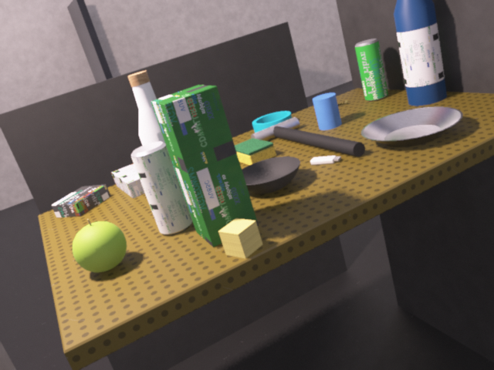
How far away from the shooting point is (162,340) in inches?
60.98

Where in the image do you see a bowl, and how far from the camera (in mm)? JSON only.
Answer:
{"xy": [270, 173], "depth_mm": 836}

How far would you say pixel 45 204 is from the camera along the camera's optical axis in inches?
51.82

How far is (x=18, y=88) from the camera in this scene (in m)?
3.91

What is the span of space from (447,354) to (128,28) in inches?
144.16

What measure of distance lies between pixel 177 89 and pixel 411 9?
2.314 feet

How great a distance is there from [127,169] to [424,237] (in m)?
0.79

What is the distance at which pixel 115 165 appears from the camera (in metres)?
1.38

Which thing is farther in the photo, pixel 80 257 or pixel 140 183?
pixel 140 183

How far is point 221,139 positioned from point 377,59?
609mm

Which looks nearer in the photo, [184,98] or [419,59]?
[184,98]

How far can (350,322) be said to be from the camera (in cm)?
154.3

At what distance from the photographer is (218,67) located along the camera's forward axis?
4.748 feet

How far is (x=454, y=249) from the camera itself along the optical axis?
3.972 feet

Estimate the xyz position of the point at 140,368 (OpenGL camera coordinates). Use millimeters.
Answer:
(-334, -578, -1536)

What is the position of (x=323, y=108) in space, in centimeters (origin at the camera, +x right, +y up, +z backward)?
(15.8, 15.8, -100.1)

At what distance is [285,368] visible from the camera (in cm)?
143.2

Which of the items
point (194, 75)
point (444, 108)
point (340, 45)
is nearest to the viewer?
point (444, 108)
